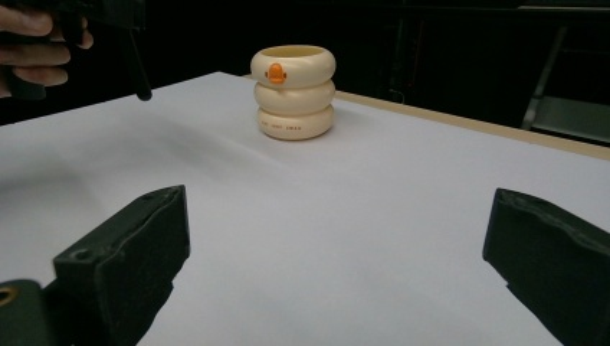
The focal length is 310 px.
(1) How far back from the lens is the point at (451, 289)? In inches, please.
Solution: 7.9
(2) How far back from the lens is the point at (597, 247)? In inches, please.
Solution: 2.3
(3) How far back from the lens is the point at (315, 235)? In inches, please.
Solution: 9.7
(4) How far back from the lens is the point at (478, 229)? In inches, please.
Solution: 9.6
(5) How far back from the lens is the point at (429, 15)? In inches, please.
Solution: 40.7
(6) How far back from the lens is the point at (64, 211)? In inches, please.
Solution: 11.3
